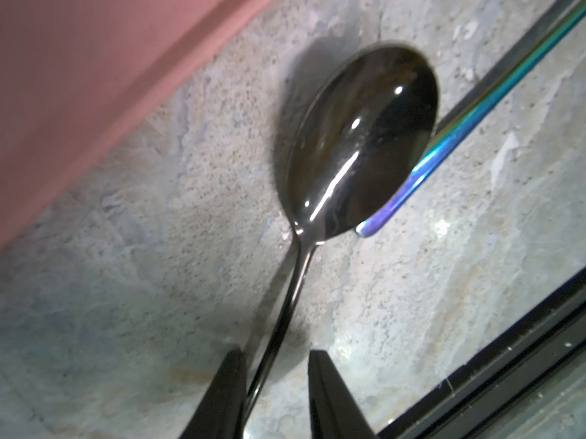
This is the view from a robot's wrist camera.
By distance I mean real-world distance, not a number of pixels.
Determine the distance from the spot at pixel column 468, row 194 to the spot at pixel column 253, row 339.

10.2 centimeters

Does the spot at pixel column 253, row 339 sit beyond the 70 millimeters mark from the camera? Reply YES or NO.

YES

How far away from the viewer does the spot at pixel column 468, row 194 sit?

10.4 centimeters

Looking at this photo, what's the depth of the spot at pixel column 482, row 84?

9.1 centimeters

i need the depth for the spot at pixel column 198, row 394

9.6 centimeters

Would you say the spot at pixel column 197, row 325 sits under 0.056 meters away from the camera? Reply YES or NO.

NO

